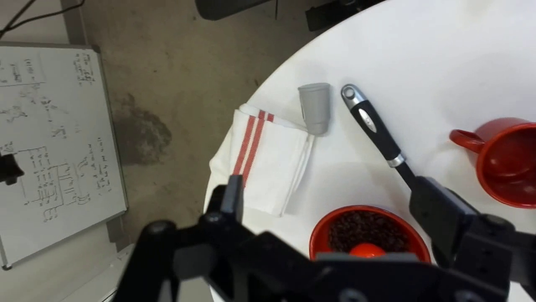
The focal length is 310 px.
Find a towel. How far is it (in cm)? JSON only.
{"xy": [269, 152], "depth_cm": 48.1}
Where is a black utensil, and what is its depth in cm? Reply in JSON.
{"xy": [360, 106], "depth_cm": 42.0}
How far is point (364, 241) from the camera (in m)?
0.46
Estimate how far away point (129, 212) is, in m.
1.89
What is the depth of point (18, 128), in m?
1.40
